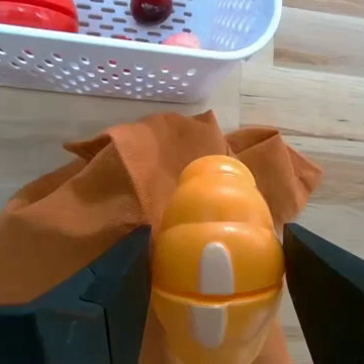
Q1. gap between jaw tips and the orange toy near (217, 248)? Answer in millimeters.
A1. 22 mm

